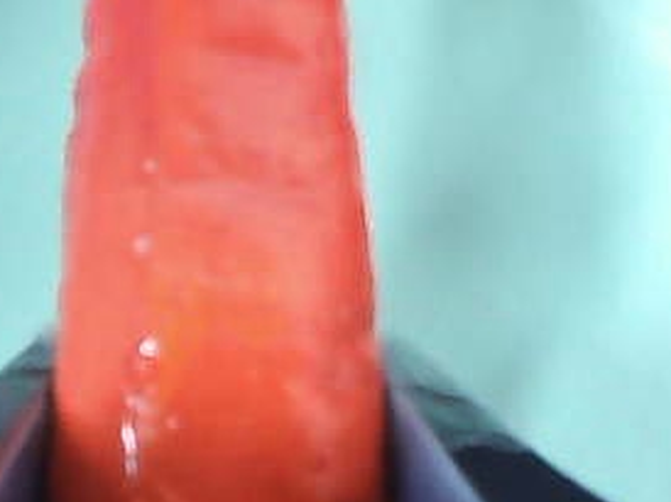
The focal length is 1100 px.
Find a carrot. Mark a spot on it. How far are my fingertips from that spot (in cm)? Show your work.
Where the fingertips would meet: pixel (217, 363), depth ≈ 13.4 cm
Carrot: pixel (216, 385), depth ≈ 9.8 cm
Forward = object depth - fingertip depth = 9.8 - 13.4 = -3.6 cm
Right of the fingertips ≈ 0.0 cm
Down from the fingertips ≈ -0.5 cm
Straight-line distance = √(forward² + right² + down²) = √((-3.6)² + 0.0² + (-0.5)²) = 3.6 cm
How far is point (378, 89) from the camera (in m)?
0.22
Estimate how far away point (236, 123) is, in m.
0.11
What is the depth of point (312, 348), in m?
0.10
